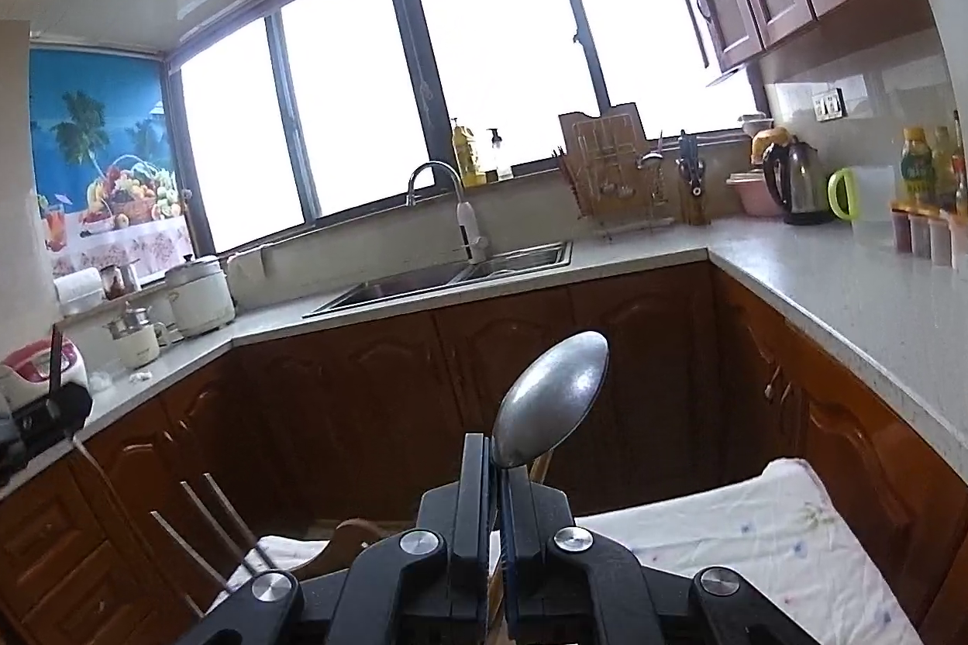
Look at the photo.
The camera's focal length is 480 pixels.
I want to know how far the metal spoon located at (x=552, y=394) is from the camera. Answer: Roughly 99 mm.
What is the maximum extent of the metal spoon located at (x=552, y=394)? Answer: Roughly 37 mm.
